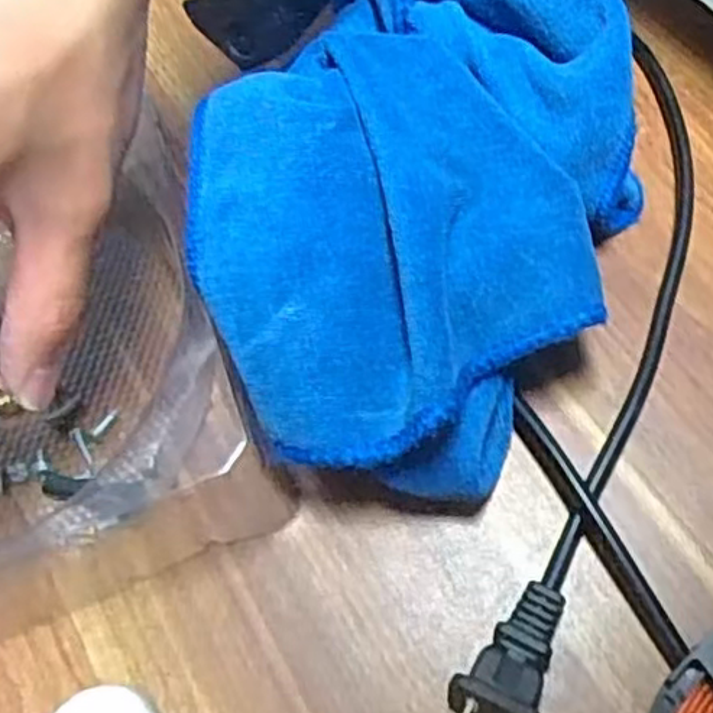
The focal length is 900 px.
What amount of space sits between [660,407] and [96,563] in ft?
0.626

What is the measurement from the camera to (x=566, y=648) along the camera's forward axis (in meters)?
0.273

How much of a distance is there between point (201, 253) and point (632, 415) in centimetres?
15.0

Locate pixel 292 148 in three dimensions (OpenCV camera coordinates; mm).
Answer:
(-18, -63, 267)

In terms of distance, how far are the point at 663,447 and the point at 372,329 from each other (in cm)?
10.7

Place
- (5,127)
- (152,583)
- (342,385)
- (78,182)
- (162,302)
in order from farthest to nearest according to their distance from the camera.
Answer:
1. (162,302)
2. (152,583)
3. (342,385)
4. (78,182)
5. (5,127)

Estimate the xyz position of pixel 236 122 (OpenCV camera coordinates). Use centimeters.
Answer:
(-3.6, -7.2, 27.4)

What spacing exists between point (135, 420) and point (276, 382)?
0.077 metres

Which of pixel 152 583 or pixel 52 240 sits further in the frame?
pixel 152 583

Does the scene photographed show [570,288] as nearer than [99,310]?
Yes

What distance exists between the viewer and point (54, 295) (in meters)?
0.257

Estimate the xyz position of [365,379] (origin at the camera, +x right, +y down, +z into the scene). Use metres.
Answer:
(0.004, 0.006, 0.269)

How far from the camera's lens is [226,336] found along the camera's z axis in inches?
10.74

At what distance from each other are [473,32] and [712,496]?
18.7 centimetres

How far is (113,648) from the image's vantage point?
29.3cm

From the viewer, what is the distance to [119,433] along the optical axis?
32.2 centimetres

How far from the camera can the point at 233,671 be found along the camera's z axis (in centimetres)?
28.5

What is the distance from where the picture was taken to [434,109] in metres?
0.290

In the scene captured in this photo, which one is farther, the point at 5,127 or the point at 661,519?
the point at 661,519

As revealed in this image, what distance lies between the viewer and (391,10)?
1.060ft

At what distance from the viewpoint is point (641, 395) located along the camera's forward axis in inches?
11.81

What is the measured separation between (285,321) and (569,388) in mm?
106

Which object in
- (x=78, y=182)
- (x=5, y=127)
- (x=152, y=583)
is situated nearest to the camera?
(x=5, y=127)
